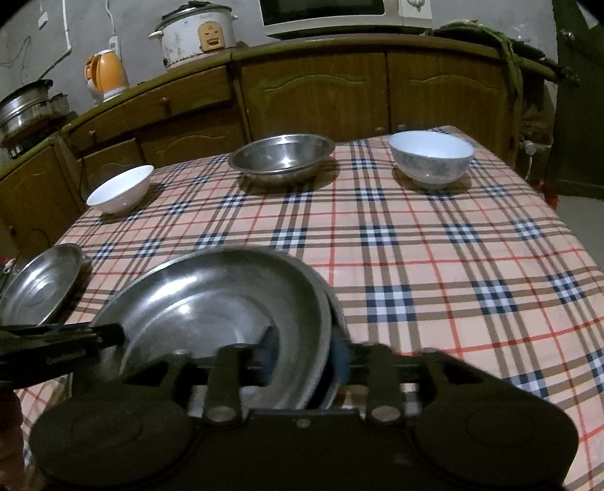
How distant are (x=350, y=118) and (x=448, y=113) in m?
0.25

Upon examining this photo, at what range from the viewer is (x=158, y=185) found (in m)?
0.51

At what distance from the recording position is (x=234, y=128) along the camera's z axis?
2.227ft

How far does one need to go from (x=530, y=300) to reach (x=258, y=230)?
0.30 metres

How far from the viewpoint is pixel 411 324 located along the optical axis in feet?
0.66

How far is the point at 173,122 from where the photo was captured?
0.68 metres

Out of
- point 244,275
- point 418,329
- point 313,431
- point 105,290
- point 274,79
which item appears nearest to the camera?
point 313,431

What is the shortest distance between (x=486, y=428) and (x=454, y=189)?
38.2 cm

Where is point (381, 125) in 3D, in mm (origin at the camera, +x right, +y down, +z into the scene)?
(196, -346, 619)

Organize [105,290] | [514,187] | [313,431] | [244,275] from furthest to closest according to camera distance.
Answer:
[514,187] > [105,290] > [244,275] > [313,431]

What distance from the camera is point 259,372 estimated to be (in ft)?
0.28

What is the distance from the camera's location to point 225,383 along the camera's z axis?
68 mm

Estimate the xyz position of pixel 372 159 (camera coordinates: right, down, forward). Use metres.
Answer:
(0.118, -0.178, 0.443)

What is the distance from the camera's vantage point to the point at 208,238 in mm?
332

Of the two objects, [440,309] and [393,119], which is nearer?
[440,309]

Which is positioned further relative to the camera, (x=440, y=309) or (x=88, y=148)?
(x=88, y=148)

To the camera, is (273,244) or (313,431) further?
(273,244)

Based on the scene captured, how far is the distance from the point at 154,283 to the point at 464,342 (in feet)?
0.83

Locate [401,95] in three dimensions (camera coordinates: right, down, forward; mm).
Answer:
(238, -409, 560)

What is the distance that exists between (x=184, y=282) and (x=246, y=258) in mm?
59

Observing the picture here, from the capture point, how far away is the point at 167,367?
0.08m

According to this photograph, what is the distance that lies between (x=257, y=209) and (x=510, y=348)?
12.88 inches

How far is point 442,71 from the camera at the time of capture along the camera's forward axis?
496mm
